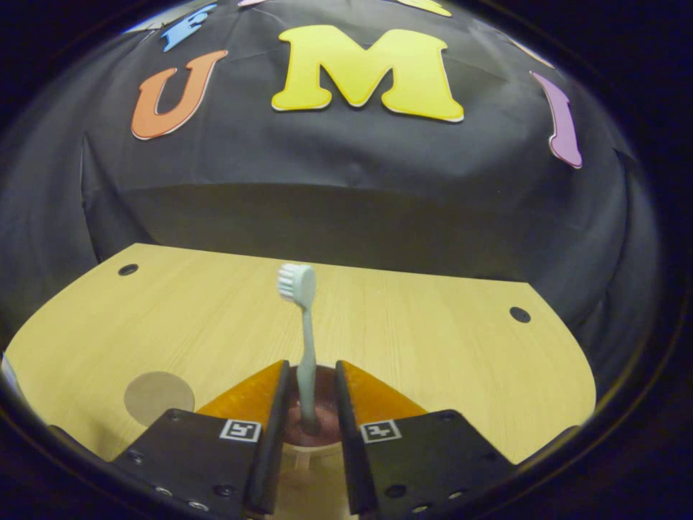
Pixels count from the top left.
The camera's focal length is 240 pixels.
(1) I'm trying to figure out how much farther back pixel (417, 328) is than pixel (239, 331). Any idea, in centimeters? No need to be exact.
Solution: 5 centimeters
(2) What is the Euclidean distance between the toothbrush @ (307, 374) and pixel (418, 149), in centimeters? No need to be exact.
Solution: 41 centimeters
(3) Is pixel (418, 149) more in the foreground than the toothbrush @ (307, 374)? (Y/N)
Solution: N
(4) As seen in the photo, which lies farther from the camera: pixel (403, 321) or pixel (389, 428)?
Solution: pixel (403, 321)
